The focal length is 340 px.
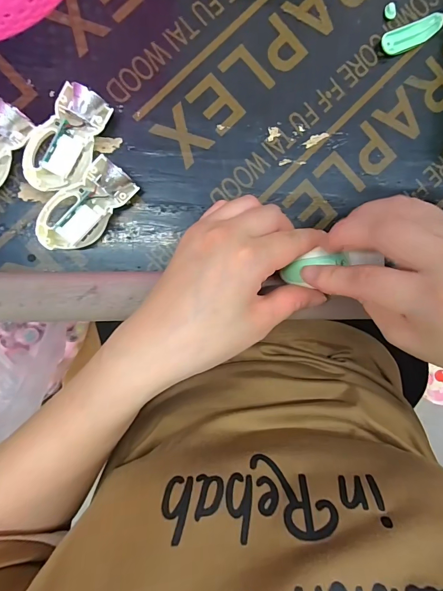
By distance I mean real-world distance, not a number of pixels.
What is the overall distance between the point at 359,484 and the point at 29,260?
249 mm

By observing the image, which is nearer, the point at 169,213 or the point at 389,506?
the point at 389,506

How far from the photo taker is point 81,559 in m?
0.185

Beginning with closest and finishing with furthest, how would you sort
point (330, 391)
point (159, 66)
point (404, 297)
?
point (404, 297) → point (159, 66) → point (330, 391)

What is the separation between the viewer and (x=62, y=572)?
18.4 centimetres

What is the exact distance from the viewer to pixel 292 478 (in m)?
0.209

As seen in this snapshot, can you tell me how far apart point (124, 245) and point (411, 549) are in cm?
23.5

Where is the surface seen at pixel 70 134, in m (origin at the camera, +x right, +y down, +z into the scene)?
(-0.093, -0.100, 0.210)

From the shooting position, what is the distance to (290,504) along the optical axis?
7.68 inches

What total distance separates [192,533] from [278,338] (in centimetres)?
15.3

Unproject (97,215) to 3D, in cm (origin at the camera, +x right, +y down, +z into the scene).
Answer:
(-7.6, -5.1, 21.4)

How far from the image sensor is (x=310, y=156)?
0.778 feet

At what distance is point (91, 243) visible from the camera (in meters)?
0.231

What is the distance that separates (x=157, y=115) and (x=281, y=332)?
0.195 m

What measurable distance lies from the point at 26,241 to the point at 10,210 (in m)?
0.022

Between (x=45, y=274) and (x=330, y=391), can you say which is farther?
(x=330, y=391)

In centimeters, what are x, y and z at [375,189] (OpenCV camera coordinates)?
(11.6, -8.0, 24.3)

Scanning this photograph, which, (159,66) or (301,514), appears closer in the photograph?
(301,514)

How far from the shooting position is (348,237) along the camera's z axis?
18.3cm

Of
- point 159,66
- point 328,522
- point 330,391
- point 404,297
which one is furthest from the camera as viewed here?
point 330,391

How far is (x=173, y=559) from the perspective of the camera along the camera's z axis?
17.3cm

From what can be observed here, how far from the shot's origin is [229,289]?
7.02 inches

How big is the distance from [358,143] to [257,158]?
0.252ft
